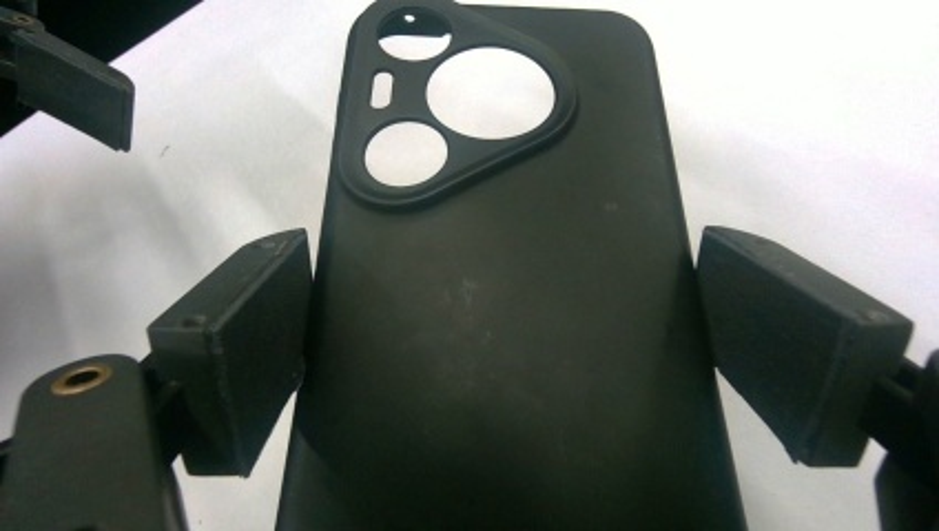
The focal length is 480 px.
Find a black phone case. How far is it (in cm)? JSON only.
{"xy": [510, 403], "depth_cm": 7.7}
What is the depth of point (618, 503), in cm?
7.2
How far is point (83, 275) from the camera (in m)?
0.242
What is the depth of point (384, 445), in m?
0.075
